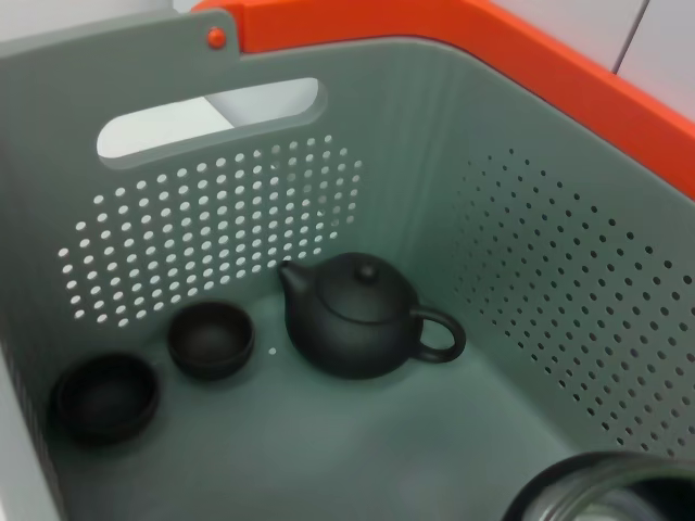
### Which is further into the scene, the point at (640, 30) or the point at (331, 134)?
The point at (331, 134).

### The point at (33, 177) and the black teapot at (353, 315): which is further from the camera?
The black teapot at (353, 315).

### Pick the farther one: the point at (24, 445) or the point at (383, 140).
The point at (383, 140).

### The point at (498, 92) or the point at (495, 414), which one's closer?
The point at (498, 92).

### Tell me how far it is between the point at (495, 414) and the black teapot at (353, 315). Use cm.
Approx. 10.4 centimeters.

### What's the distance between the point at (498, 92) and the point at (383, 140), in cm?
Approx. 7.5 centimeters.

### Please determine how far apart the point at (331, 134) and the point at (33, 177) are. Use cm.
Approx. 15.1 centimeters.

